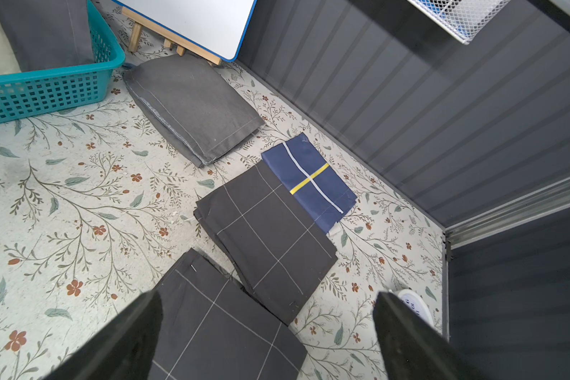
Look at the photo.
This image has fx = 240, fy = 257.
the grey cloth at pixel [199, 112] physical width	18.0cm
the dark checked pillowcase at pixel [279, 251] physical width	23.6cm
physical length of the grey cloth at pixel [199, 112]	25.6cm
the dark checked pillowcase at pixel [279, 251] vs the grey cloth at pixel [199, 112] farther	the grey cloth
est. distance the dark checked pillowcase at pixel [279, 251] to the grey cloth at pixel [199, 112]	30.4cm
